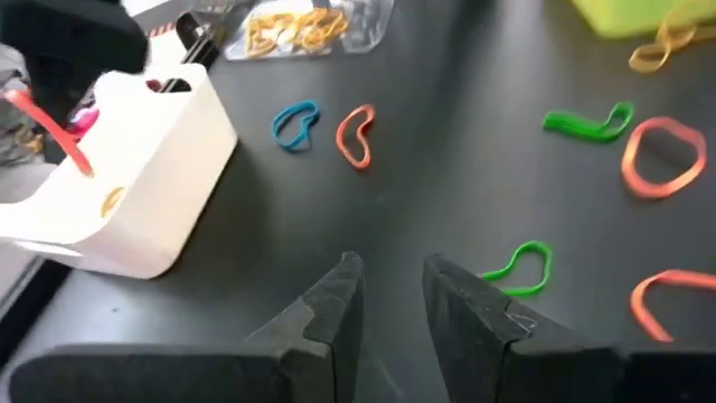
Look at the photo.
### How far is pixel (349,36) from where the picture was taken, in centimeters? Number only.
45.2

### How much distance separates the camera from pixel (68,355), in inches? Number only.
1.4

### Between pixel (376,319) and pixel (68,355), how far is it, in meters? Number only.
0.229

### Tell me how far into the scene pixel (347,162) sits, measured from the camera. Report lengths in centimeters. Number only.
34.0

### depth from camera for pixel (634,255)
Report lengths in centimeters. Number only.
23.7

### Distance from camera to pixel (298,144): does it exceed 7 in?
Yes.

